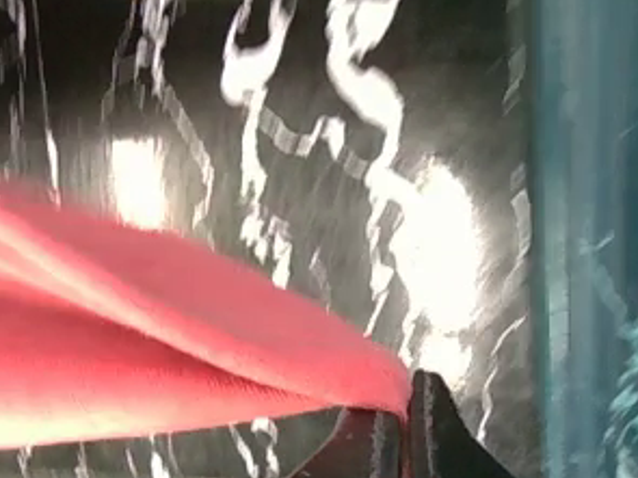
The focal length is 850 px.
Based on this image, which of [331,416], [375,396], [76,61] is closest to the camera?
[375,396]

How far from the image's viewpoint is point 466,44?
300 millimetres

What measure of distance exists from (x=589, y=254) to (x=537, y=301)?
0.028 metres

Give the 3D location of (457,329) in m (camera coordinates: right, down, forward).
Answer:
(0.056, 0.036, 0.335)

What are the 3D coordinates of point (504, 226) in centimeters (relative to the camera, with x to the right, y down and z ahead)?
(7.1, -0.5, 31.9)

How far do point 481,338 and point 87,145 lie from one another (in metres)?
0.169

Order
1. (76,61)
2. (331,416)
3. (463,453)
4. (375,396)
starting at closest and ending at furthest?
(463,453) → (375,396) → (76,61) → (331,416)

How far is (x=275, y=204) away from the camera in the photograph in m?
0.329

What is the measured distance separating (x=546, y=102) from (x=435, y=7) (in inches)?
2.04

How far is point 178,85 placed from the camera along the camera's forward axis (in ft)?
1.048

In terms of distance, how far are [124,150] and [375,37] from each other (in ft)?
0.340

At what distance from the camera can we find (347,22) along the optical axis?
0.303 metres

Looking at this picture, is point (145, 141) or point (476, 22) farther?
point (145, 141)

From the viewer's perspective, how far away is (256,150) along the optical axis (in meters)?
0.323

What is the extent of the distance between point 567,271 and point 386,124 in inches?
3.55

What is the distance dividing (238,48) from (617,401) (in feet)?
0.669

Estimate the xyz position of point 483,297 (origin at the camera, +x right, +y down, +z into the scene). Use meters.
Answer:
(0.065, 0.023, 0.330)

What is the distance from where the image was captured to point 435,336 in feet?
1.108

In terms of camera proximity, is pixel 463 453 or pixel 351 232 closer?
pixel 463 453

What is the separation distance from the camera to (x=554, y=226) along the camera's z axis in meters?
0.316

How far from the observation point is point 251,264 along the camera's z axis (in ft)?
1.109

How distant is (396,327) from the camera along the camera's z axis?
1.113ft

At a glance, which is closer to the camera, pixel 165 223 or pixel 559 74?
pixel 559 74
